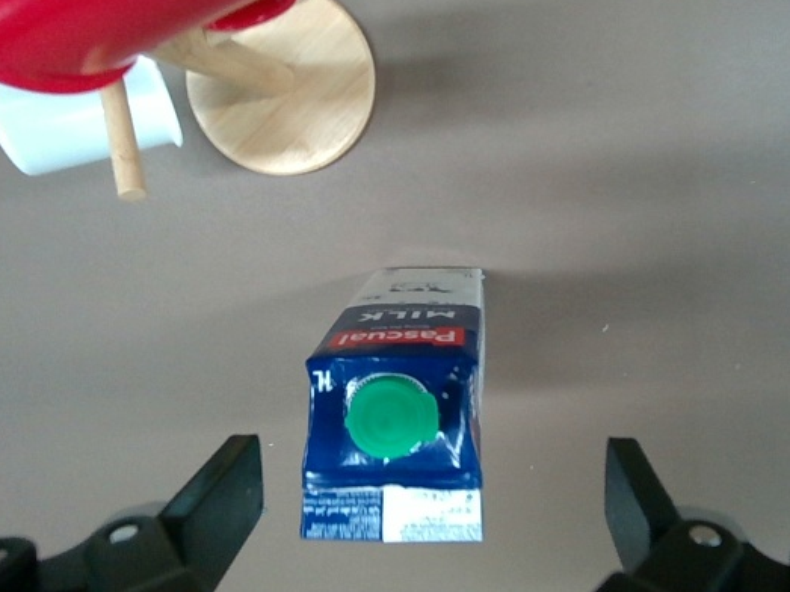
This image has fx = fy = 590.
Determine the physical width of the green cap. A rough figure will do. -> approximately 3 centimeters
